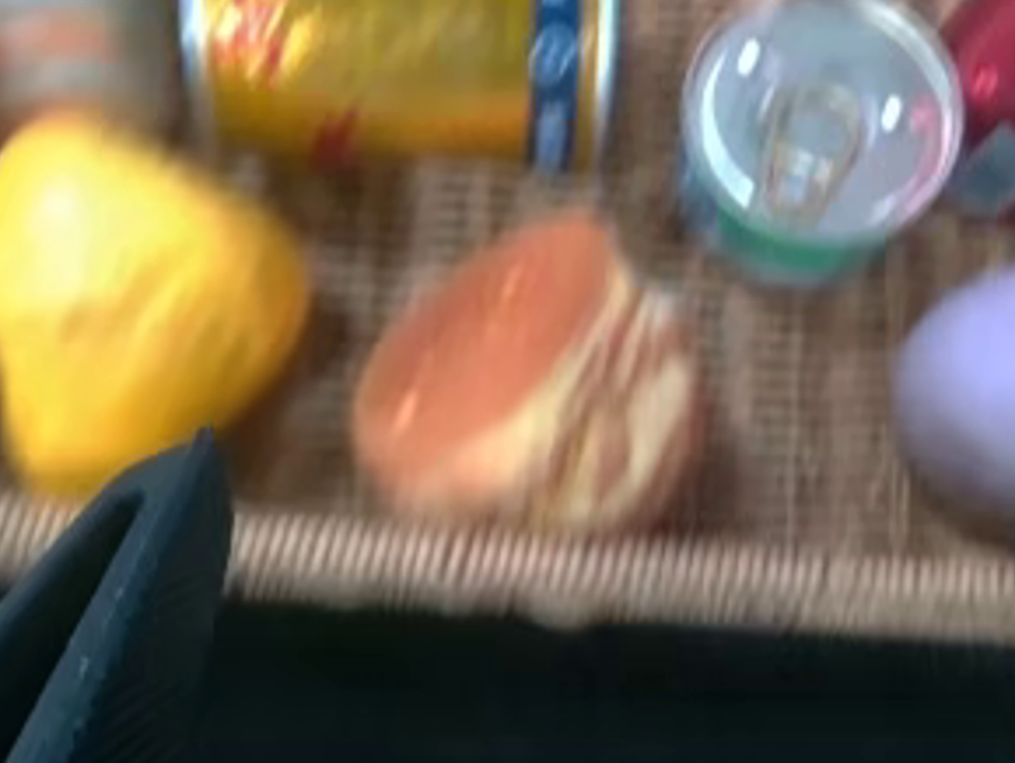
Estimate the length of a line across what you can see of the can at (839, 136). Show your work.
Physical size ≈ 6.4 cm
Edges: (684, 136), (960, 136)
Size in the image = 960 - 684 = 276 px
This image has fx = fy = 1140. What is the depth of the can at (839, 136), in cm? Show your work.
Depth = focal length · physical size / size in the image = 1140 · 6.4 / 276 = 26.4 cm
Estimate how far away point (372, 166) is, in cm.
30.2
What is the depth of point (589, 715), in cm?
28.5
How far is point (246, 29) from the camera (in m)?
0.242
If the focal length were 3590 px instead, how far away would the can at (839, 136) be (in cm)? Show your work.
Depth = focal length · physical size / size in the image = 3590 · 6.4 / 276 = 83.2 cm
